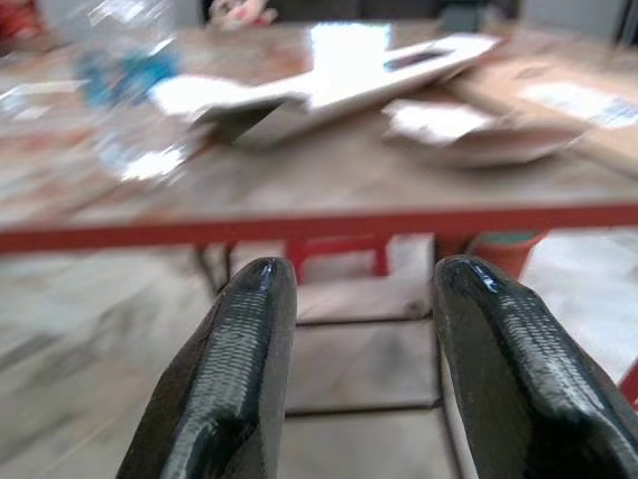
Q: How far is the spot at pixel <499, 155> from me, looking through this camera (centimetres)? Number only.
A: 27.1
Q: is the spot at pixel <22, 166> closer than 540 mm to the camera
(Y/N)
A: Y
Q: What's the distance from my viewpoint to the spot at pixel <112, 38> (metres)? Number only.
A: 0.253
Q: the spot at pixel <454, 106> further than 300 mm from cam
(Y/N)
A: Y
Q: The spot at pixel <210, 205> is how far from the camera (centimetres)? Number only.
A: 26.4
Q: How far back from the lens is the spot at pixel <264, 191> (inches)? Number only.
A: 10.7
